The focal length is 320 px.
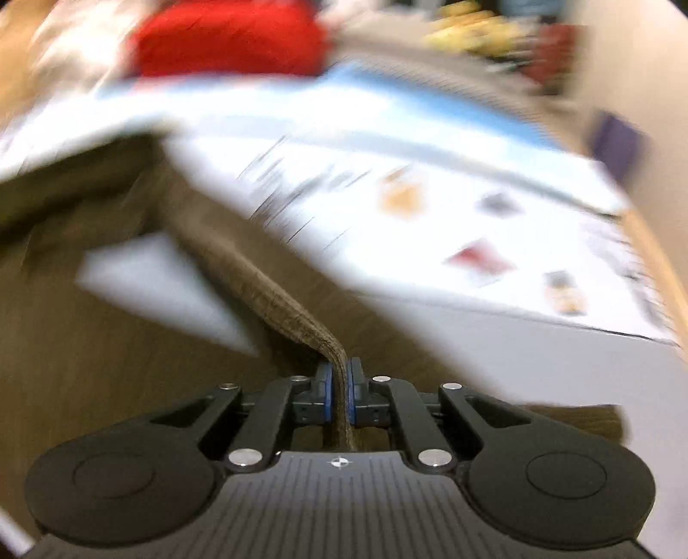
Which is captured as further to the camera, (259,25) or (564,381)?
(259,25)

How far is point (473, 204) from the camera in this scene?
1.398 ft

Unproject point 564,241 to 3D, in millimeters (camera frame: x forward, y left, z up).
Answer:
(420, -354, 76)

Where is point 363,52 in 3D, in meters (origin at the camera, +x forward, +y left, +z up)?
(1.005, -0.089, 0.914)

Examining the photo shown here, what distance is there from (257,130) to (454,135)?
389 mm

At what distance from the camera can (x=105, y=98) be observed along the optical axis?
552 mm

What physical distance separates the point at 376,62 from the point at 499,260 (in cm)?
88.0

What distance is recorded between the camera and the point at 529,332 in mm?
295

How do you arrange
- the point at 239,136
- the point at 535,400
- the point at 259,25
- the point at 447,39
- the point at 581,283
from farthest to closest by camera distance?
the point at 447,39, the point at 259,25, the point at 239,136, the point at 581,283, the point at 535,400

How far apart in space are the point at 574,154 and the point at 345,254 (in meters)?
0.758

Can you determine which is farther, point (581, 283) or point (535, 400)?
point (581, 283)

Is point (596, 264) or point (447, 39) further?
point (447, 39)

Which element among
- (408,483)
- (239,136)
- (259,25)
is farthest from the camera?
(259,25)

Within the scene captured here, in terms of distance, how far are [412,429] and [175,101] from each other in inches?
28.56

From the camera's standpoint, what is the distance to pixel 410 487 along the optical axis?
5.1cm

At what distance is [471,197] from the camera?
438 mm

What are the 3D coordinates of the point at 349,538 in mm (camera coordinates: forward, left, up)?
(39, -1, -39)

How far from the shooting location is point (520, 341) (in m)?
0.286

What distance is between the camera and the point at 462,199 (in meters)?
0.430

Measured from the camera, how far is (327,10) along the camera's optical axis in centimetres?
89.2

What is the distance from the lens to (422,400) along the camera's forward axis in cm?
8.6

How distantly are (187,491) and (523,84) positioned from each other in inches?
57.87

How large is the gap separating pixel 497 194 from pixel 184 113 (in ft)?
1.927
